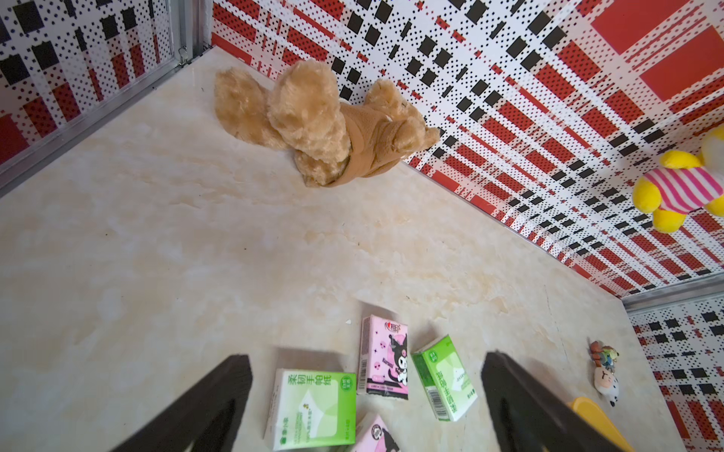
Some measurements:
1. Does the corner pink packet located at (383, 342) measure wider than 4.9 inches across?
no
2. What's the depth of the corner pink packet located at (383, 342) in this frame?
11.0 inches
